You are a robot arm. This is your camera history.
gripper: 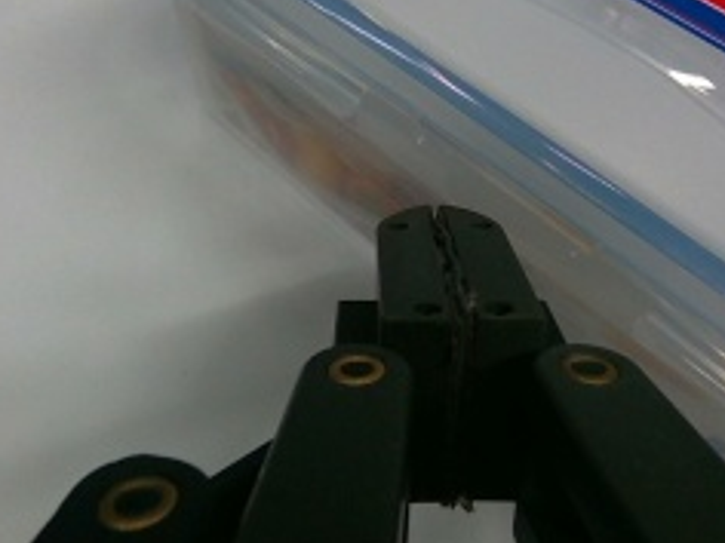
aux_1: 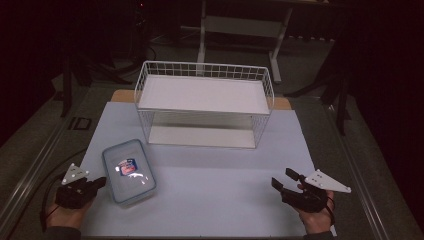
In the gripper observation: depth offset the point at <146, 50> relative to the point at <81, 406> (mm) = 44
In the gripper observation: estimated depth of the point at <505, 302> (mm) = 83
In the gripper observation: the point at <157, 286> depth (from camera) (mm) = 155
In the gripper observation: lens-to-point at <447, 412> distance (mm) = 82
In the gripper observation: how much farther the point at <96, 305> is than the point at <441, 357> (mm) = 72
